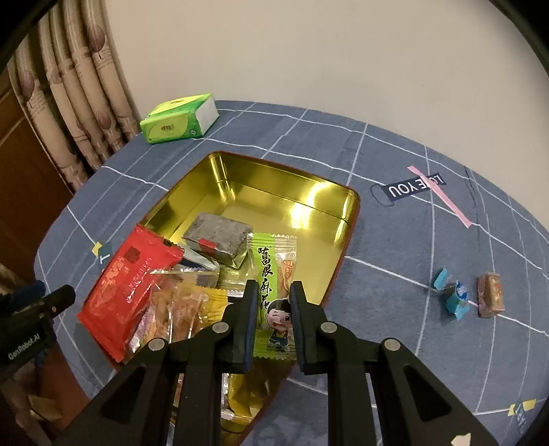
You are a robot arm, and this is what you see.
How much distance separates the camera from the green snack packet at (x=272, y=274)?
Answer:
4.7in
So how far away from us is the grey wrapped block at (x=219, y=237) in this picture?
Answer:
7.3in
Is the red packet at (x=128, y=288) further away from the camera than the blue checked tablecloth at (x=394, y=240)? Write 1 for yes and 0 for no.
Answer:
0
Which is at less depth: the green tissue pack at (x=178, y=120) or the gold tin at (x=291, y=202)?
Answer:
the gold tin
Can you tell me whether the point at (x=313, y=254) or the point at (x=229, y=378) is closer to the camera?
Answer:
the point at (x=229, y=378)
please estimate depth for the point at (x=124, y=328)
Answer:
4.7in
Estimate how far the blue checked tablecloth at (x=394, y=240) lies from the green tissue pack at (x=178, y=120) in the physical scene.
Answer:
15.0in
